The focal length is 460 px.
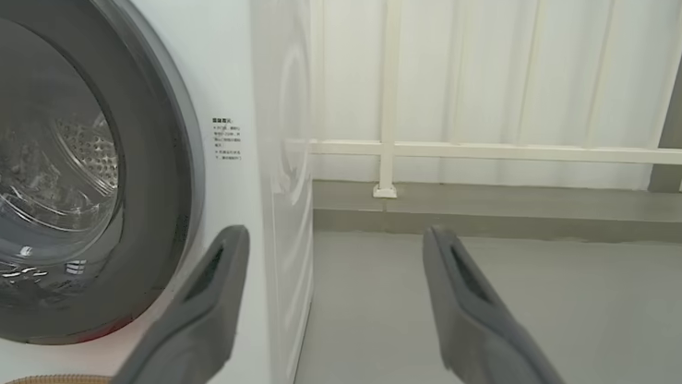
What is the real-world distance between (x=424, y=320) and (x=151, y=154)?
74.2 cm

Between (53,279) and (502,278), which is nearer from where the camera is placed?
(53,279)

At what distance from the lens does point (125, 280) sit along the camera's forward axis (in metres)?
0.518

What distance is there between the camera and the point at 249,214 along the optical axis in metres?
0.524

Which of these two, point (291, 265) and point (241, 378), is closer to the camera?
point (241, 378)

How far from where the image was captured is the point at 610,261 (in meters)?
1.266

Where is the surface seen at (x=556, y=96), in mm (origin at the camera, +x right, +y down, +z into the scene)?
(686, -307, 1493)

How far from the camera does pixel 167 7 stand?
45.6cm

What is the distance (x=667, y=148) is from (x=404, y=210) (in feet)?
2.932

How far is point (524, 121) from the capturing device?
1397 millimetres

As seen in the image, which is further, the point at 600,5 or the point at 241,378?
the point at 600,5

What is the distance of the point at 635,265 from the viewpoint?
1248mm

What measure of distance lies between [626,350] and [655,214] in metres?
0.653

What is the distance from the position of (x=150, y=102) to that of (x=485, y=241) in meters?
1.149

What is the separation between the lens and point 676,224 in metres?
1.346

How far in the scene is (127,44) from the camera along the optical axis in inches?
16.55

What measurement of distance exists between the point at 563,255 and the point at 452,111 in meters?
0.572

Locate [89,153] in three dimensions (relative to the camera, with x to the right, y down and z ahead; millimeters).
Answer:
(-310, -47, 541)

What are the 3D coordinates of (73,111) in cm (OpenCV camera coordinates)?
(-31.8, -9.6, 52.1)

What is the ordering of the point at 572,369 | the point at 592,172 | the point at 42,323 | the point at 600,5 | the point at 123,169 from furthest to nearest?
the point at 592,172, the point at 600,5, the point at 572,369, the point at 42,323, the point at 123,169

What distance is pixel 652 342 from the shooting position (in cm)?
94.6

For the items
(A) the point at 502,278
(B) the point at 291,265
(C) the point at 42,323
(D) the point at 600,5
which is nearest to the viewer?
(C) the point at 42,323

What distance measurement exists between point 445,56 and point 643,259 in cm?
83.3
